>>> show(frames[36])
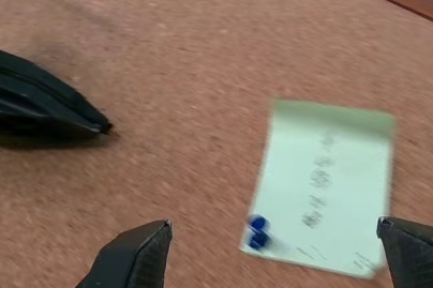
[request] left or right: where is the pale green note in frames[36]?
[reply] right
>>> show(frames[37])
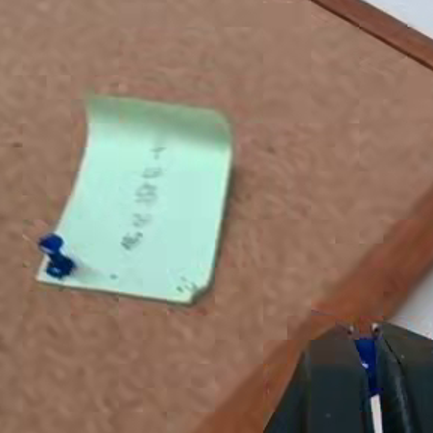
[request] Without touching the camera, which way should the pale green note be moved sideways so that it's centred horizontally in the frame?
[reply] right
